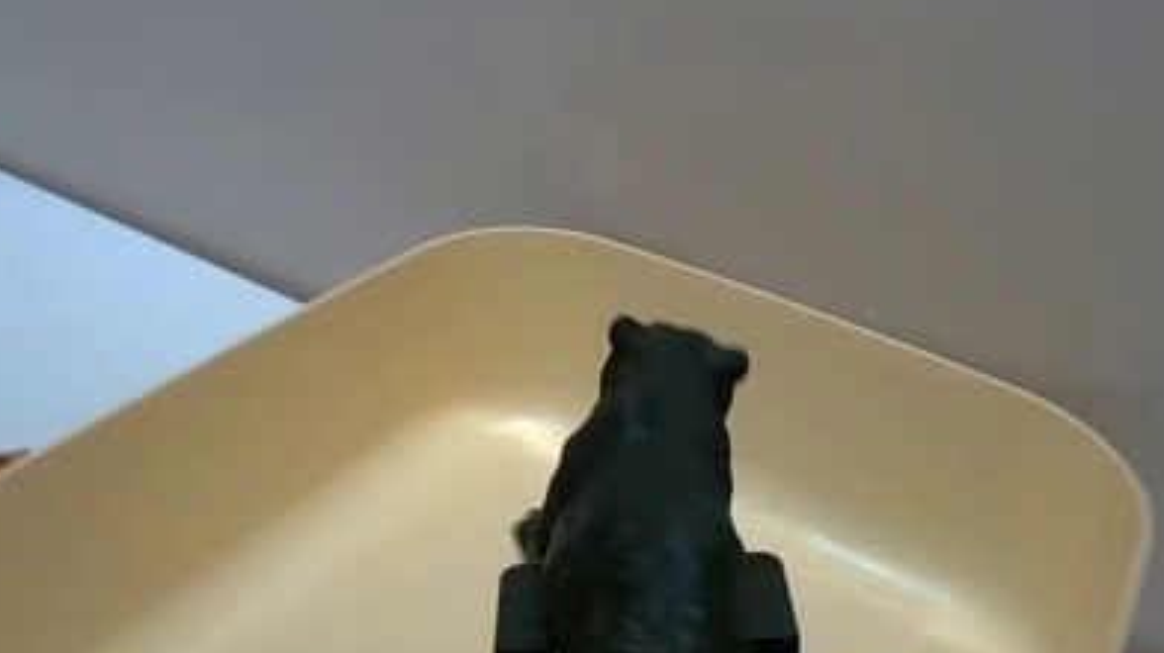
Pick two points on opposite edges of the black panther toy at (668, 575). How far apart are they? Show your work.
True size ≈ 2.6 cm
Edges: (543, 581), (736, 572)
Size in pixels = √((736 − 543)² + (581 − 572)²) = 193 px
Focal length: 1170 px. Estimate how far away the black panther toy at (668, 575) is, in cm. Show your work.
Distance from the camera = focal length × true size / size in pixels = 1170 × 2.6 / 193 = 15.8 cm
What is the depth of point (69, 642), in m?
0.315
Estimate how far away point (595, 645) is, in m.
0.146
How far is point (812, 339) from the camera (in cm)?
37.8
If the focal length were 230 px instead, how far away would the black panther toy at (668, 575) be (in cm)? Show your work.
Distance from the camera = focal length × true size / size in pixels = 230 × 2.6 / 193 = 3.1 cm
